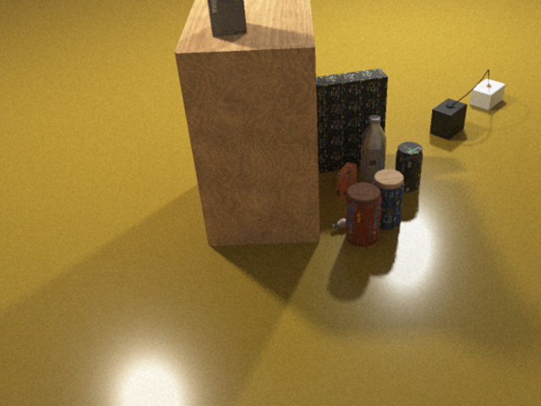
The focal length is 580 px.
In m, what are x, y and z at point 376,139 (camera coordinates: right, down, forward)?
(0.287, -0.170, 1.553)

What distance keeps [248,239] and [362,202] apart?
1.012ft

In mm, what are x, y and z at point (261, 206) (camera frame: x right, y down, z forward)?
(-21, 9, 1400)

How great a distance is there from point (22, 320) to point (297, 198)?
26.52 inches

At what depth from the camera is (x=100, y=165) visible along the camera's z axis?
182.2 cm

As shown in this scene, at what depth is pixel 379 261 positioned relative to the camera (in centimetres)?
138.7

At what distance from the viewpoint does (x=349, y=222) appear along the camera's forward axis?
55.26 inches

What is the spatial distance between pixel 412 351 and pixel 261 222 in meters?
0.480

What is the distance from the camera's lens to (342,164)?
1702mm

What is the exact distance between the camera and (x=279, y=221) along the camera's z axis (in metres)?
1.425

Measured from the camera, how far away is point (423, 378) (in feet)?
3.657

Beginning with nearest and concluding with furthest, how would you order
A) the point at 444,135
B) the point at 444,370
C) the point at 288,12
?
the point at 444,370 → the point at 288,12 → the point at 444,135

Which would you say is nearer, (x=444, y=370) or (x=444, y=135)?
(x=444, y=370)

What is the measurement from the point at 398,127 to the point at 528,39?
0.966m

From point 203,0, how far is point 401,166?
665 millimetres

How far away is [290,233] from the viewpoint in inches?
57.03

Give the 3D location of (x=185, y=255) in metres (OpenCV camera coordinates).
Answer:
(-0.211, 0.129, 1.458)

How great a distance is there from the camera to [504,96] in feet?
6.613

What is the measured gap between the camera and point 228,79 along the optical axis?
3.950 ft

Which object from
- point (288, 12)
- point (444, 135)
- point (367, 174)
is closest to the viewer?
point (288, 12)

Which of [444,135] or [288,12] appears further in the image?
[444,135]

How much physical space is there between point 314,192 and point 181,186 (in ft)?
1.607

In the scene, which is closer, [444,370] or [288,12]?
[444,370]
